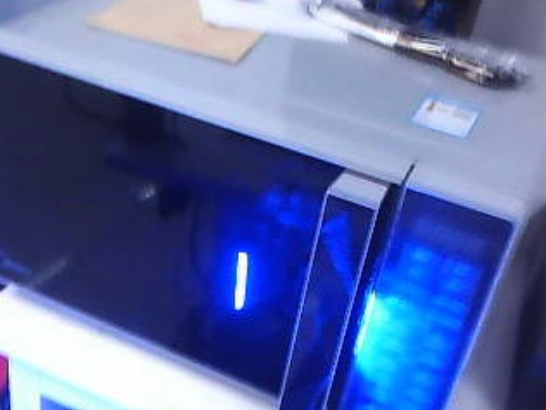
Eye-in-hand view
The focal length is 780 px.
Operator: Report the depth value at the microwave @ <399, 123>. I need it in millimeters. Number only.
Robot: 614
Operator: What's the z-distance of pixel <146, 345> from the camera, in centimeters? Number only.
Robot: 72.3
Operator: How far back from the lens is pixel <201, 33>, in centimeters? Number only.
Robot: 70.8
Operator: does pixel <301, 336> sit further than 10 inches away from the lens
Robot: yep
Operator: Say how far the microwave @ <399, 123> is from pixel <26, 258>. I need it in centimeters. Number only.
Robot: 36.7
